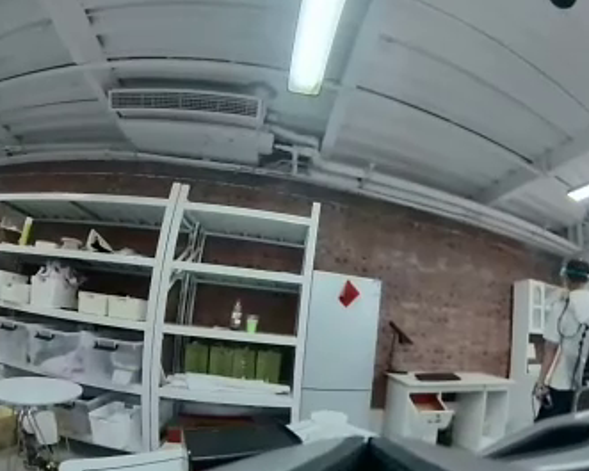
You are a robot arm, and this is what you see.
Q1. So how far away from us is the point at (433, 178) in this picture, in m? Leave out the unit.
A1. 2.879

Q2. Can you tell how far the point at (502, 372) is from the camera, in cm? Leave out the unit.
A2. 235.1

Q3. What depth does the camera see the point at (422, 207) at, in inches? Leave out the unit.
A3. 105.8

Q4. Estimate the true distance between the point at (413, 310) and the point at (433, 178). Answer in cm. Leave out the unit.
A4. 155.0

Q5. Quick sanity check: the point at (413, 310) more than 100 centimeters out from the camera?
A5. yes

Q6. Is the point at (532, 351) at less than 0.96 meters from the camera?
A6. no

